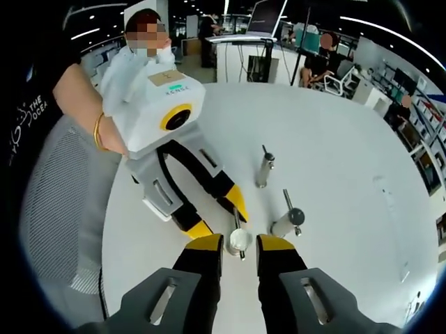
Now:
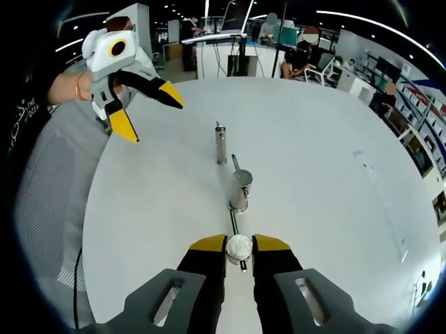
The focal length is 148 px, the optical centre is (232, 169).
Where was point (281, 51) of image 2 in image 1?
[302, 56]
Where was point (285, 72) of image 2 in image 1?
[304, 77]
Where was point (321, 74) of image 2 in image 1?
[340, 82]
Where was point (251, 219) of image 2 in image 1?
hidden
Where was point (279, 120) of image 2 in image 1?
[312, 140]
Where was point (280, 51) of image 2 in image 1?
[302, 56]
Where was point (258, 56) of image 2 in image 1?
[280, 59]
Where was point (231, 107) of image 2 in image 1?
[264, 120]
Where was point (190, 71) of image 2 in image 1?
[208, 68]
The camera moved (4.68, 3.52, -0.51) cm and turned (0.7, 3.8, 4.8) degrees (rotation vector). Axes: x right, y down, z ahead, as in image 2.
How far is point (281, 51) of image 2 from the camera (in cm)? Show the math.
Match in image 1: (302, 56)
Lens distortion: too large to triangulate
Estimated depth ~ 144.0 cm
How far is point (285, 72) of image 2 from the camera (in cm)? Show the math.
Match in image 1: (304, 77)
Lens distortion: too large to triangulate
Estimated depth ~ 174.3 cm
